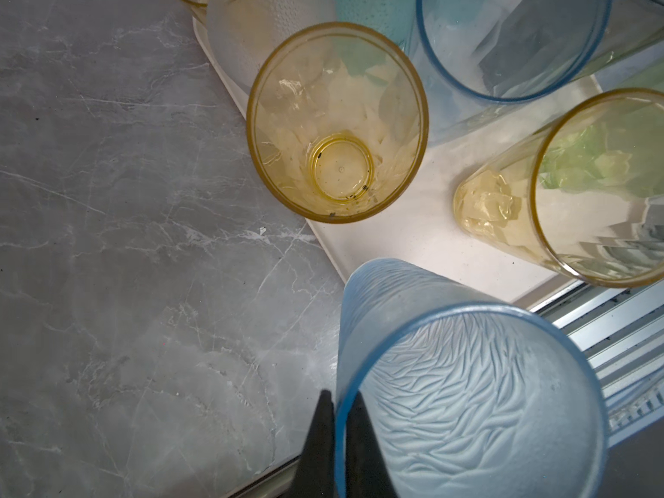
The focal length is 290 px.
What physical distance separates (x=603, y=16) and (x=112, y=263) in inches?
15.58

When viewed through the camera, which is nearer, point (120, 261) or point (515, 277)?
point (515, 277)

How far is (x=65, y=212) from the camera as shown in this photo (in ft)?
0.970

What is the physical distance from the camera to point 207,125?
27.7cm

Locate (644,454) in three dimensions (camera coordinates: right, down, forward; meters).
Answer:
(0.307, 0.188, 0.278)

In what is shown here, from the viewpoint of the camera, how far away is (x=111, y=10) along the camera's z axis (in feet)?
0.897

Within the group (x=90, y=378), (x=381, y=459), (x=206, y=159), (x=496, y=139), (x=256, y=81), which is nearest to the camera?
(x=381, y=459)

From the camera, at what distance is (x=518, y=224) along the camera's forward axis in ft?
0.477

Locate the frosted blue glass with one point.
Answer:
(474, 392)

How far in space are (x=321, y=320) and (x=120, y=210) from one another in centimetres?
22.2

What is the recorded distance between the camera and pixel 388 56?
12.7 cm

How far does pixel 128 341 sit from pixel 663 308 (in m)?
0.525

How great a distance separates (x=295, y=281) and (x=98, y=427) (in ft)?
0.846

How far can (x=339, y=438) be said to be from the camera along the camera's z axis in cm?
7.9

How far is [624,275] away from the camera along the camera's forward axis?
12.9cm

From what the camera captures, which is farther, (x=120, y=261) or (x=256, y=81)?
(x=120, y=261)

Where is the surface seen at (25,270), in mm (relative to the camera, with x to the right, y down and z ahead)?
(-312, 21, 305)

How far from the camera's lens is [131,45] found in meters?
0.275
